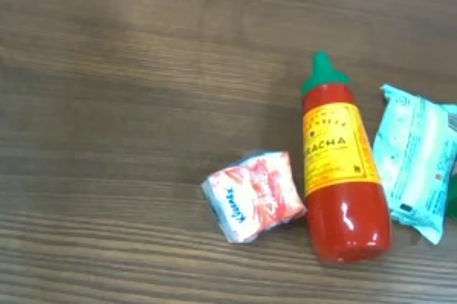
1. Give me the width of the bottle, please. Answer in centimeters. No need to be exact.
5 centimeters
